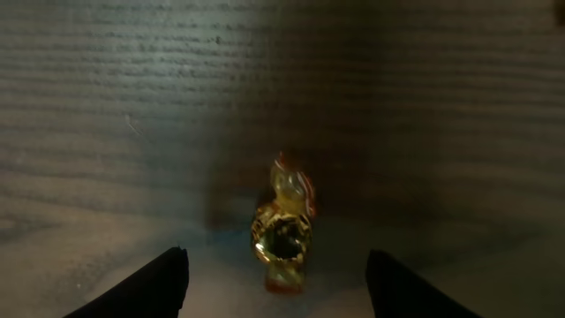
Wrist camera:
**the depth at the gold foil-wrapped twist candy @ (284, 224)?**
9.5 cm.

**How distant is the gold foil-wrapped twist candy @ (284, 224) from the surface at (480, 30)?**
8.6 cm.

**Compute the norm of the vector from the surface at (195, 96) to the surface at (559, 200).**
13.5 cm.

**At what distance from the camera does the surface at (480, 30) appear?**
8.8 cm.

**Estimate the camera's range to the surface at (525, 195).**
10.5 cm.

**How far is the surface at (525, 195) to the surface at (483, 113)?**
3.7 cm.

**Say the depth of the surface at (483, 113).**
9.6 cm.

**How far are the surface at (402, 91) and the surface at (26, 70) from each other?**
12.2 cm.

